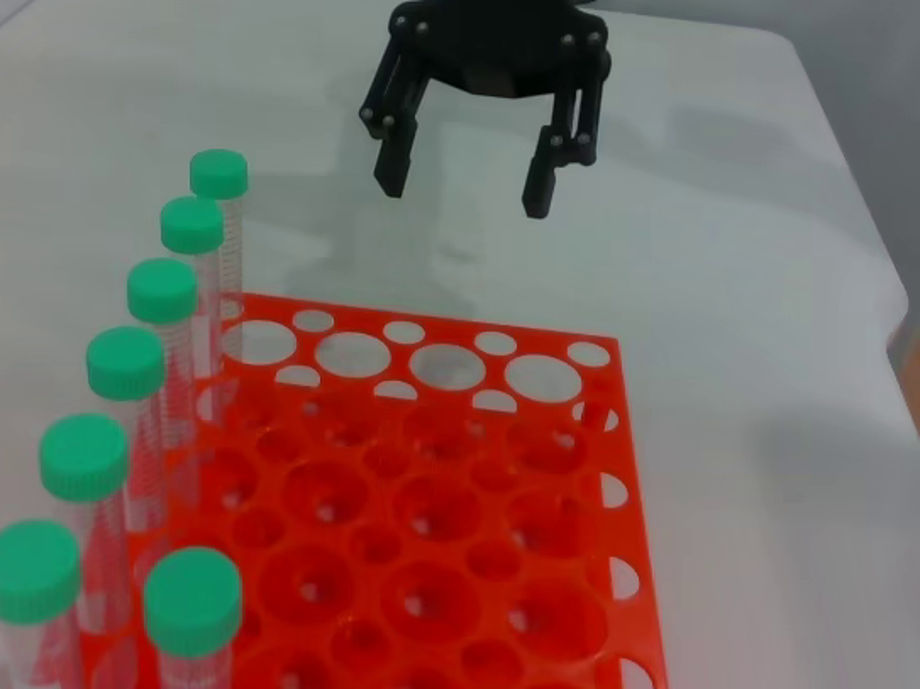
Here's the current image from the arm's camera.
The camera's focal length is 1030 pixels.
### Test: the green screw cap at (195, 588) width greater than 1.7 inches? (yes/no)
No.

